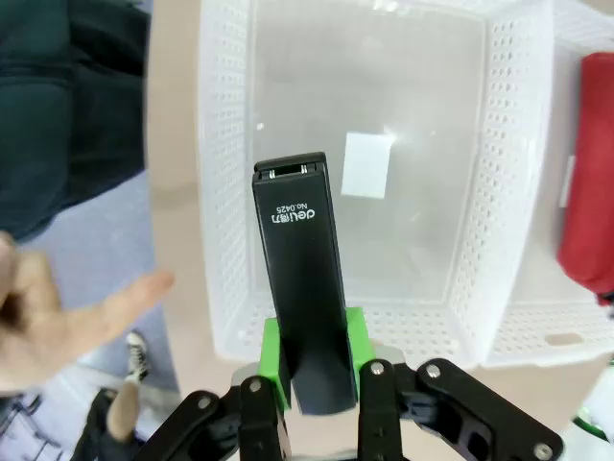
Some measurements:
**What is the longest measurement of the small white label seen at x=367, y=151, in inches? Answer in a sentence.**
At its longest, the small white label seen at x=367, y=151 measures roughly 2.0 inches.

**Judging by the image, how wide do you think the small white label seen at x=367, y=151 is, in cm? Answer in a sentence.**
The width across the small white label seen at x=367, y=151 works out to 3.4 centimetres.

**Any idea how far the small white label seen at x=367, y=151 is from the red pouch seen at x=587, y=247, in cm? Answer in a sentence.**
The segment joining the small white label seen at x=367, y=151 and the red pouch seen at x=587, y=247 has a length of 21.0 centimetres.

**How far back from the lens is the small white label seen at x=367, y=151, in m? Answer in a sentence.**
The camera is separated from the small white label seen at x=367, y=151 by 0.263 metres.

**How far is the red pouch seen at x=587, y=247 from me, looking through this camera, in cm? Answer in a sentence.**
Seen from the camera, the red pouch seen at x=587, y=247 lies at a depth of 23.0 centimetres.

